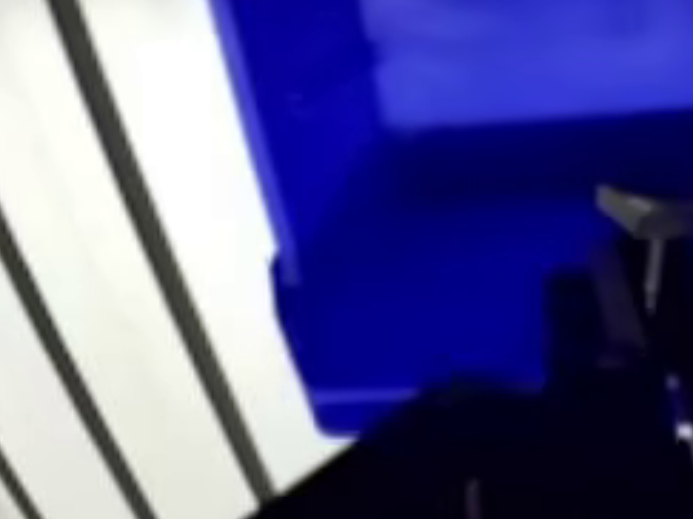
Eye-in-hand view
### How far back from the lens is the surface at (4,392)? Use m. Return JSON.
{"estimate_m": 0.354}

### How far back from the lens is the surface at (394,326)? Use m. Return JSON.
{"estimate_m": 0.235}

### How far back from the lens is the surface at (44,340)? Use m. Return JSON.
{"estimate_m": 0.337}

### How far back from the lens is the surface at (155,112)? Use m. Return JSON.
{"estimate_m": 0.276}

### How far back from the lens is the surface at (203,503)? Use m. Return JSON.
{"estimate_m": 0.364}

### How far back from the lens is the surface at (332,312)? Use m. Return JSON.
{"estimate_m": 0.243}

